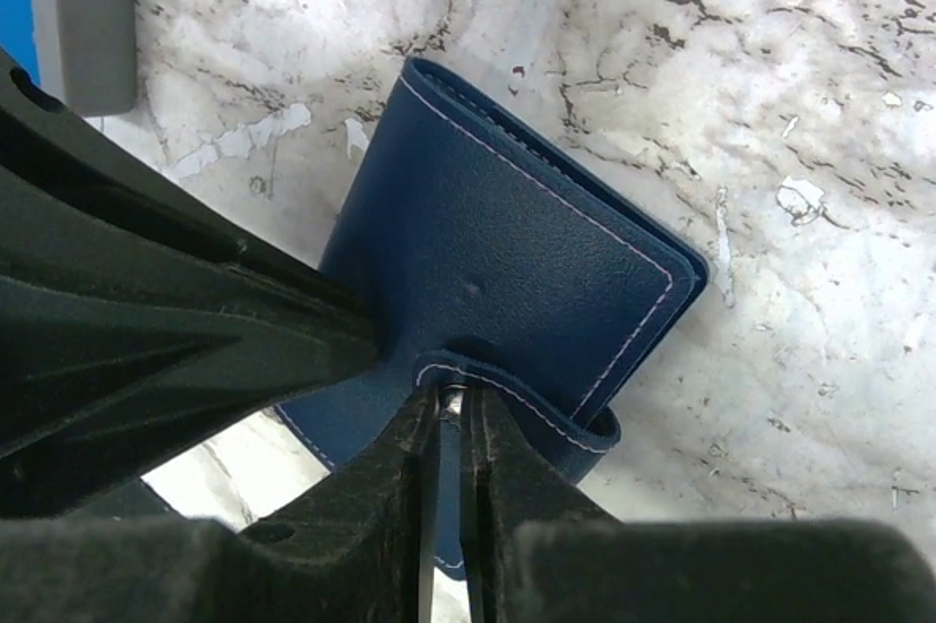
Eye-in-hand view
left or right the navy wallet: Right
